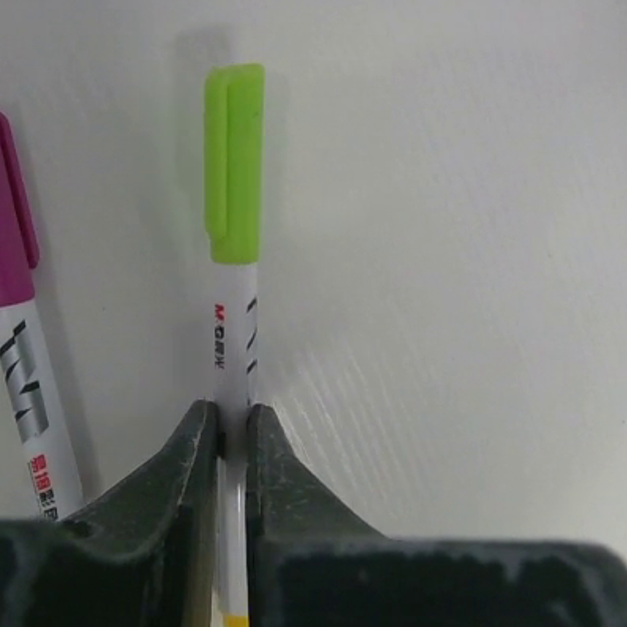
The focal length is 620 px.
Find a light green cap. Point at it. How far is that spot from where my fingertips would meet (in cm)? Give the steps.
Where the fingertips would meet: at (268, 420), depth ≈ 14.9 cm
Light green cap: at (236, 89), depth ≈ 12.4 cm
Ahead = object depth - fingertip depth = 12.4 - 14.9 = -2.5 cm
Right of the fingertips ≈ -0.7 cm
Down from the fingertips ≈ -6.9 cm
Total distance = √(ahead² + right² + down²) = √((-2.5)² + (-0.7)² + (-6.9)²) = 7.4 cm
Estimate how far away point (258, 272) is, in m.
0.15
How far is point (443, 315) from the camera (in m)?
0.18
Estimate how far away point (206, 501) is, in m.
0.09
